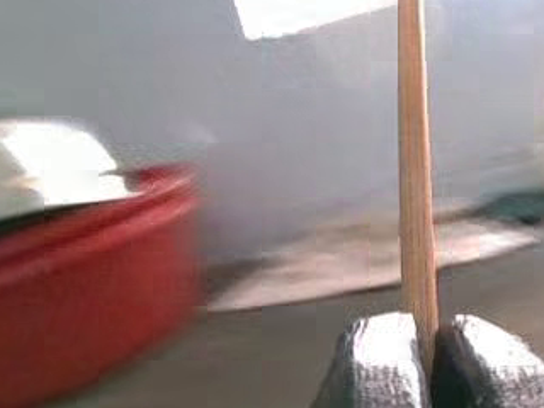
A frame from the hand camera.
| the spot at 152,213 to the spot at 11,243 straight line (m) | 0.080 |
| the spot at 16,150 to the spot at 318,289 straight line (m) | 0.224 |
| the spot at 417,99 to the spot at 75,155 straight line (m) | 0.394 |
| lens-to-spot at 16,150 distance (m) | 0.472 |
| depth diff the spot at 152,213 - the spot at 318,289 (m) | -0.079 |
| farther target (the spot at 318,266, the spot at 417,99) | spot at 318,266 |
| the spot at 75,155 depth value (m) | 0.479 |
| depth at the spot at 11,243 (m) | 0.410 |
